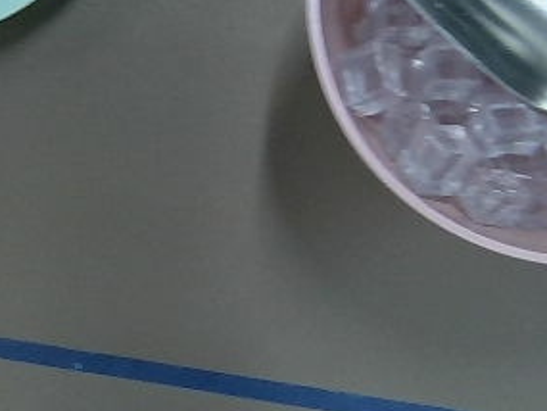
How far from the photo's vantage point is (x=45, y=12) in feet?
1.375

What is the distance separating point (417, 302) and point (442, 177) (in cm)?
7.4

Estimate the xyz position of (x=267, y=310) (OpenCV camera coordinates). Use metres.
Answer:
(-0.003, 0.049, 0.415)

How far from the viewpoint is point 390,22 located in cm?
37.1

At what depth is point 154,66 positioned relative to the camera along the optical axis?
419mm

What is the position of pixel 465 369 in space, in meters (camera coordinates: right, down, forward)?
(0.088, 0.075, 0.416)

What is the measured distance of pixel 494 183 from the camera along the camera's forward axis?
36.9cm

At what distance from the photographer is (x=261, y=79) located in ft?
1.376

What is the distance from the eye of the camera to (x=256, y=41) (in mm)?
420

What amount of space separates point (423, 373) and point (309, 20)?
0.589ft

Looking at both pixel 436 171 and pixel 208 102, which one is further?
pixel 208 102

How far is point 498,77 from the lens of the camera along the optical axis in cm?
33.3

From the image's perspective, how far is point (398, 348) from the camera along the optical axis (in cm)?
41.6

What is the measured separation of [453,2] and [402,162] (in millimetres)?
68

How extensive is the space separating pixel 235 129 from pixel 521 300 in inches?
6.05

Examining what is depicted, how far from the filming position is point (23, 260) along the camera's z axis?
41.4 cm

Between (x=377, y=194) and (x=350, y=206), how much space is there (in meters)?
0.014

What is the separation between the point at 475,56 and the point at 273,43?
115mm

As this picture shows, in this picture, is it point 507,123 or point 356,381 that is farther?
point 356,381

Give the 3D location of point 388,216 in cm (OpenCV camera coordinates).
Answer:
(5.3, 0.5, 41.8)

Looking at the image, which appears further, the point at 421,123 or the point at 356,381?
the point at 356,381
